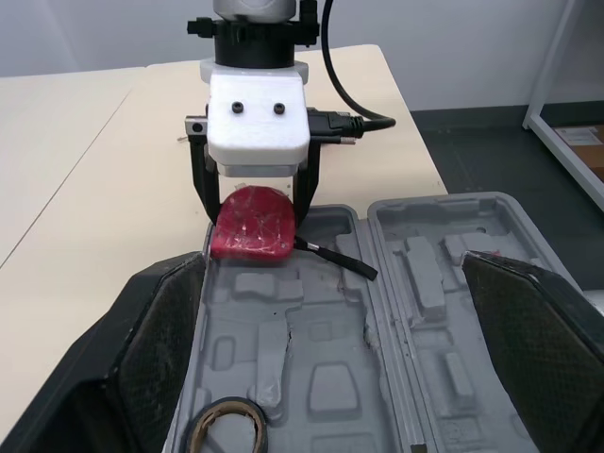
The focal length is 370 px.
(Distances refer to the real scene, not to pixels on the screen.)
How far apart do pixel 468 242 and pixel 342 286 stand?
0.324 ft

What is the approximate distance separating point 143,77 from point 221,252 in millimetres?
456

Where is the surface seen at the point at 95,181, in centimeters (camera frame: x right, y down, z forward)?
(-21.9, -5.0, 38.0)

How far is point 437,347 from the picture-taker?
0.22 metres

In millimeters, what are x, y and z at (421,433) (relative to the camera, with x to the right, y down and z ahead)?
(58, 102, 181)

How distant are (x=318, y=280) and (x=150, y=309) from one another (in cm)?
20.1

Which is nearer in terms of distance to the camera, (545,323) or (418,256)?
(545,323)

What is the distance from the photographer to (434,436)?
0.588 ft

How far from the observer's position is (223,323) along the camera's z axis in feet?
0.78

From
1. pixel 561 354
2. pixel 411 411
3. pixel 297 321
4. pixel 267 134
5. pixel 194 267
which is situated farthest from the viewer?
pixel 297 321

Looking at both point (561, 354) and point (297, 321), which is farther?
point (297, 321)

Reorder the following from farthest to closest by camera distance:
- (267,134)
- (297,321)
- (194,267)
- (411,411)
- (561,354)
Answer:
(297,321)
(411,411)
(267,134)
(194,267)
(561,354)

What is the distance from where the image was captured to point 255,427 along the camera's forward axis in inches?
7.59

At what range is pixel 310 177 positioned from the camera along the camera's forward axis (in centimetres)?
24.7

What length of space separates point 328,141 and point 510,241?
0.546ft

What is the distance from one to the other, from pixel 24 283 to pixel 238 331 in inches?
7.46

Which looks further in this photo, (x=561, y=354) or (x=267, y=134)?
(x=267, y=134)

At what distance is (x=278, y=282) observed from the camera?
0.26 m

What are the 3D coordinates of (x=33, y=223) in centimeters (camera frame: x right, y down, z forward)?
(-25.6, -0.6, 34.0)

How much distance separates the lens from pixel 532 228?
0.27m

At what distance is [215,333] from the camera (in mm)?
233

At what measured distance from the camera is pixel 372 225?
0.916 ft

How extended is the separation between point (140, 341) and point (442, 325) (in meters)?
0.21
